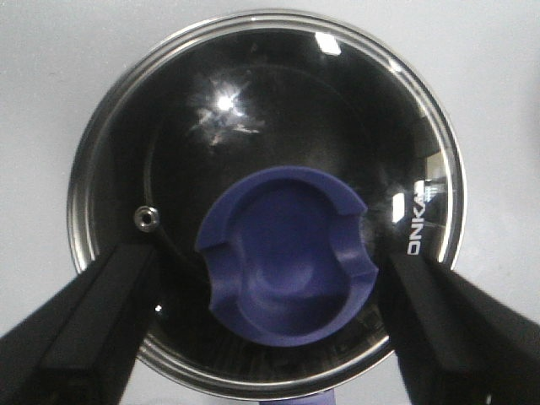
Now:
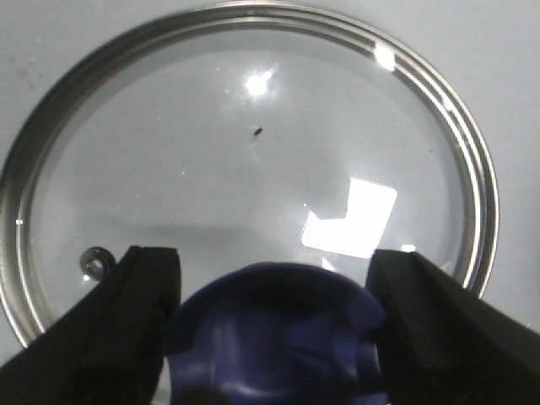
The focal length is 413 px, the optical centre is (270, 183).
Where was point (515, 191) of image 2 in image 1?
[38, 174]
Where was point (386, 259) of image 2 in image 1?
on the gripper
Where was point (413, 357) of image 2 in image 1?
on the gripper
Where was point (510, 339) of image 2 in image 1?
on the gripper
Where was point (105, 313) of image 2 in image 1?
on the gripper
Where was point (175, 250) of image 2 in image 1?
on the gripper
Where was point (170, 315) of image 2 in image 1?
on the gripper
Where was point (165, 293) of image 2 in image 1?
on the gripper
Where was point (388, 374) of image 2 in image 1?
on the gripper
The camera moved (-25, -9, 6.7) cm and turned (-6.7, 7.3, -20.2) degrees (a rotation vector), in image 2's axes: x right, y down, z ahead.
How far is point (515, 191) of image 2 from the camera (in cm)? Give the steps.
Match in image 1: (38, 174)
Lens distortion: small
Corrected for the turn = (38, 174) rotated by (6.7, -7.3, 20.2) degrees = (-13, 25)
Parallax in x = -13 − 515 = -528 px
Pixels from centre = -13 − 270 = -283 px
Depth = (focal length × move right − pixels from centre × move ahead) / parallax = (413 × (-25) − (-283) × 6.7) / (-528) = (-10325 − (-1896.1)) / (-528) = -8428.9 / (-528) = 16.0 cm
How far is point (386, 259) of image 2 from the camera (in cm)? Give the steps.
Match in image 1: it moves with the camera, so can't triangulate
Estimated depth ≈ 10.7 cm
